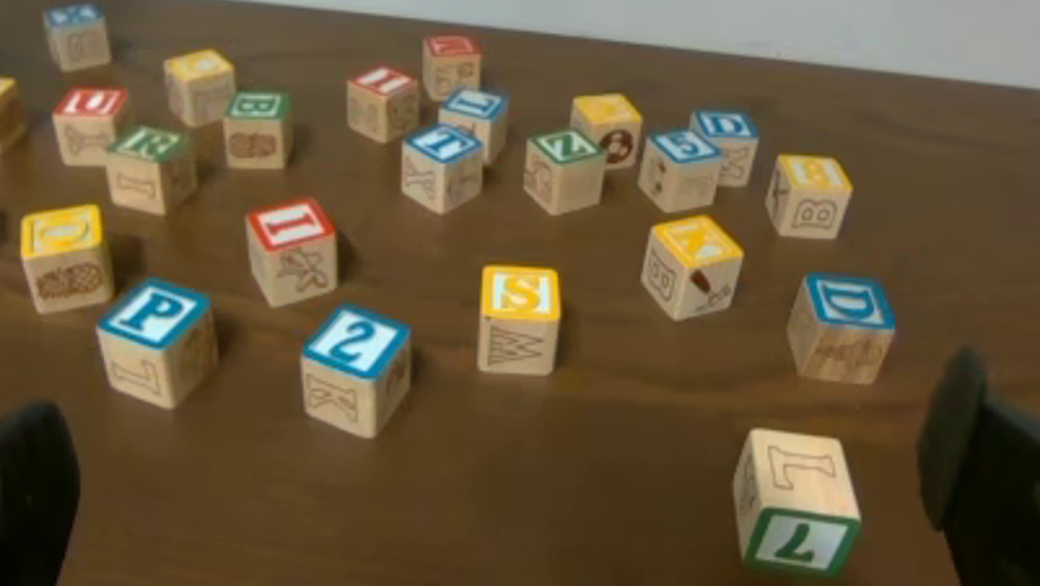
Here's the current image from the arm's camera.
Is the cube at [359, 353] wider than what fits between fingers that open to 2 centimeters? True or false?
true
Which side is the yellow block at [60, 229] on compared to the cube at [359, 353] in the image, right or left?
left
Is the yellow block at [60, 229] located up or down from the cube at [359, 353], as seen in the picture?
up
